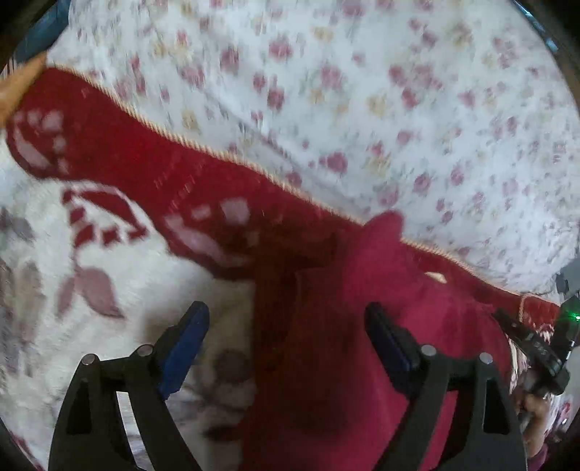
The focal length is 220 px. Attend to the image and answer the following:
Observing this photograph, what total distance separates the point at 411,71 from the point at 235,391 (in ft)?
1.138

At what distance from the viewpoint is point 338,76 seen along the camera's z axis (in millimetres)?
182

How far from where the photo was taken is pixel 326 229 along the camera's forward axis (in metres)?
0.238

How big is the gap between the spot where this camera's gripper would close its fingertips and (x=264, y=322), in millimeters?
36

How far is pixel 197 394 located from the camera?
0.111m

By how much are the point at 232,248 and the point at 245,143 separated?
4.96 inches

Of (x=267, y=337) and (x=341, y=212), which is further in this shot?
(x=341, y=212)

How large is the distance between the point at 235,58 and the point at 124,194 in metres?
0.183

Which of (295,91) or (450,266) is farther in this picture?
(450,266)

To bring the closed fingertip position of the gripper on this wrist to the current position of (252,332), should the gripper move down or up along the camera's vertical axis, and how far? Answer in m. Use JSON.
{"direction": "down", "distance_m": 0.028}

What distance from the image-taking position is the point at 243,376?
0.418ft

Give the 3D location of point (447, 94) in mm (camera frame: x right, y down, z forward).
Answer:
(194, -180, 170)

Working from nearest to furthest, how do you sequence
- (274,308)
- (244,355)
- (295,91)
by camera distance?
(244,355), (274,308), (295,91)

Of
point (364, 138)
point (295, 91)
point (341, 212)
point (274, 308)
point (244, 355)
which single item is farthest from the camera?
point (341, 212)

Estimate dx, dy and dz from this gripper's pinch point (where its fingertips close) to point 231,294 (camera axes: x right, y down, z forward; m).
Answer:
(-0.040, 0.003, 0.027)

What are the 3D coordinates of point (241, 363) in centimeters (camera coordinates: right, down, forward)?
(-3.0, 8.1, 13.2)

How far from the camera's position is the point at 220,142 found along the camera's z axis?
0.229m

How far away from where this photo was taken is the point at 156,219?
6.99 inches

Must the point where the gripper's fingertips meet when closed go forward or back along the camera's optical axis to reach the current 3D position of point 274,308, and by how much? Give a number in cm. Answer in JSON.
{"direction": "forward", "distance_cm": 3.2}

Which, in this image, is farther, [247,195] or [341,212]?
[341,212]

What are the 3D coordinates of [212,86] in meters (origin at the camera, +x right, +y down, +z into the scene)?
(-0.080, -0.169, 0.186)

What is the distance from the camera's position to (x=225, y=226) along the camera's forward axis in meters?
0.180

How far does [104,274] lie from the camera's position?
0.136 m

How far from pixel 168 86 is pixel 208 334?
26.2cm

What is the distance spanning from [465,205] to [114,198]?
43.1 centimetres

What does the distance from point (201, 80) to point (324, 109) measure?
13.9 centimetres

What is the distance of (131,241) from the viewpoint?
0.520 feet
